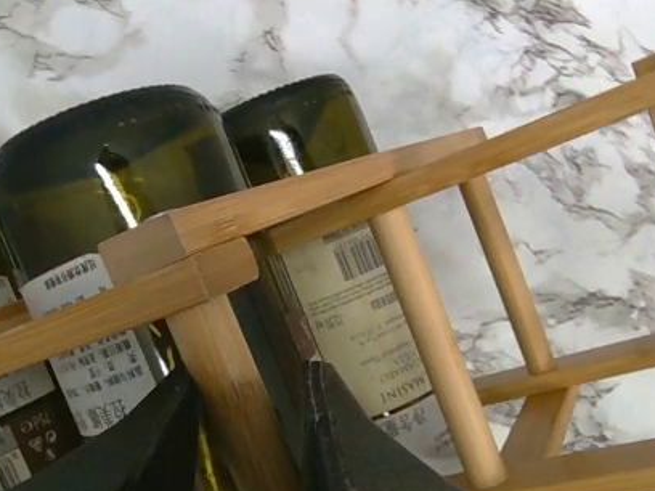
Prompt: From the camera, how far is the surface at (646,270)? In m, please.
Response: ~0.446m

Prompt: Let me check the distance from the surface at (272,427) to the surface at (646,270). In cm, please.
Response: ~37.4cm

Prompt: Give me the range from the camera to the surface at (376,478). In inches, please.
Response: ~3.3in

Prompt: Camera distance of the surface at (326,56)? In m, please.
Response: ~0.392m

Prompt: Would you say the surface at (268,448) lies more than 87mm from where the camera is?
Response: Yes

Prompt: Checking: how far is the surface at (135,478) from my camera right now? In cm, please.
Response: ~8.1cm

